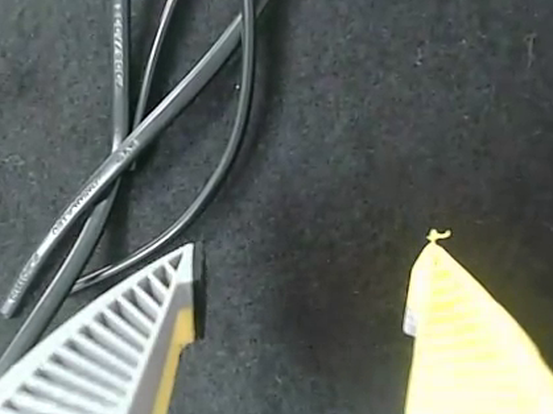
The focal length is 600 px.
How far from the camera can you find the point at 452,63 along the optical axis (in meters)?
0.137

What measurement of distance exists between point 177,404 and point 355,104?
83mm

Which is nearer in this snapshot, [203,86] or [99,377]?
[99,377]

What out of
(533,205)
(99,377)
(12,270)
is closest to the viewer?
(99,377)

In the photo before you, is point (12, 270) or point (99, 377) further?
point (12, 270)

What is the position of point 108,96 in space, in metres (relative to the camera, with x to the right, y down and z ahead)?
(-0.044, -0.029, 0.154)

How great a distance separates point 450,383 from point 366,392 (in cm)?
5.1

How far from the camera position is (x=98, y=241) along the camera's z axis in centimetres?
15.1

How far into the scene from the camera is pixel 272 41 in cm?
14.5

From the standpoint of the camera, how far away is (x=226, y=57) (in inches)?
5.72

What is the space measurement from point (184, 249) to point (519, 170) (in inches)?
2.90

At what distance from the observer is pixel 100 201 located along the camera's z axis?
150 mm

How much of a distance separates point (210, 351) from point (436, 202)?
0.063 metres

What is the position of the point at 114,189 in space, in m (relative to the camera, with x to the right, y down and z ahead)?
(-0.041, -0.004, 0.150)

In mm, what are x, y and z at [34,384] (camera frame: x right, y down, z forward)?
(-35, 26, 87)

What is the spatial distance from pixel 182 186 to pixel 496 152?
7.3cm

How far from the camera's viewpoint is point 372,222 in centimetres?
13.9

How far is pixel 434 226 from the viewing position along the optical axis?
0.448ft

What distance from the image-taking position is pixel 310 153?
14.3 centimetres

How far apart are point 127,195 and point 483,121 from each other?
0.284ft

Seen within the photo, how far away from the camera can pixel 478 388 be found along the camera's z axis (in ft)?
0.294

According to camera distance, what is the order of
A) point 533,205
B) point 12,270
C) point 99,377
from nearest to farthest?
point 99,377
point 533,205
point 12,270

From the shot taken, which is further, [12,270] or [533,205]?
[12,270]
